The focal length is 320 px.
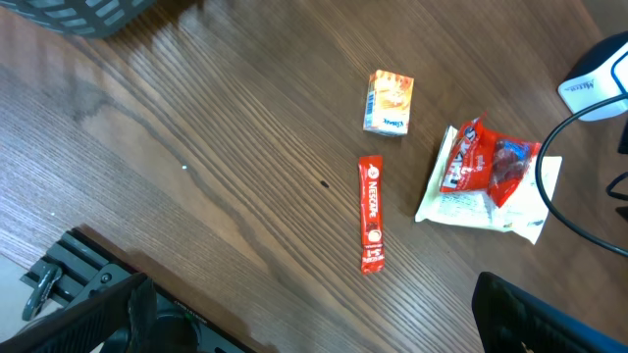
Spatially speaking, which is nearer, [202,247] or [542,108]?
[202,247]

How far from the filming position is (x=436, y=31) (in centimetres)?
44.4

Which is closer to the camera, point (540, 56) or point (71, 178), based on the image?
point (71, 178)

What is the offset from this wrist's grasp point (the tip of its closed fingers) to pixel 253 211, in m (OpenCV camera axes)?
(-0.072, 0.007, 0.287)

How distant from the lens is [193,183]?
1.185ft

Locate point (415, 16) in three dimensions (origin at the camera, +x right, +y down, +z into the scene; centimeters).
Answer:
(13.9, -22.1, 43.4)

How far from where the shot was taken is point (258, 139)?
0.380 metres

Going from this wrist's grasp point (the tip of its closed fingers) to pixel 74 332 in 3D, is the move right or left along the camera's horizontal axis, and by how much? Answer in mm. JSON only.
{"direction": "left", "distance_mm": 48}

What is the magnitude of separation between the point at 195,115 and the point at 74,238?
17.5cm

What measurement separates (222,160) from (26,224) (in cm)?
20.2

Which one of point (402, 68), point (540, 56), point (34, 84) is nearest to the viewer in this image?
point (34, 84)

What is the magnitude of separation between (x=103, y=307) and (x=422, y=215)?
1.346ft

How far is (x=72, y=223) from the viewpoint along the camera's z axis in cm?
32.8

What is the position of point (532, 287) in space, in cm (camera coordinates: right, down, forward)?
(35.9, 18.2, 51.9)

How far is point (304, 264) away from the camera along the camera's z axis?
0.404 m

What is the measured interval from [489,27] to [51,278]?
2.071 feet

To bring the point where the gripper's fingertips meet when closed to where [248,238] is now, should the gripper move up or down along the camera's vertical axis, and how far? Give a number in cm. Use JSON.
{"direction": "down", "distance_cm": 4.0}

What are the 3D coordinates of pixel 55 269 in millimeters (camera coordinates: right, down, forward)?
(-254, 90, 309)

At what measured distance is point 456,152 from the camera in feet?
1.282

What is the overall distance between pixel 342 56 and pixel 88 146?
1.010 ft

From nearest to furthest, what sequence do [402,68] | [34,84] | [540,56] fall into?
[34,84], [402,68], [540,56]

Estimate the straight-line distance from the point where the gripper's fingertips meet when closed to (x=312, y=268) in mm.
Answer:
323

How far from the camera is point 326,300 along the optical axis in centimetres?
41.5

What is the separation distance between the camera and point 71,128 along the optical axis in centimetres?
32.4

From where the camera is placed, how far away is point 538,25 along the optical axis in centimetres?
49.8

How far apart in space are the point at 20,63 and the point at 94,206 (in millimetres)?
155

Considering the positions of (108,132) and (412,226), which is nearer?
(108,132)
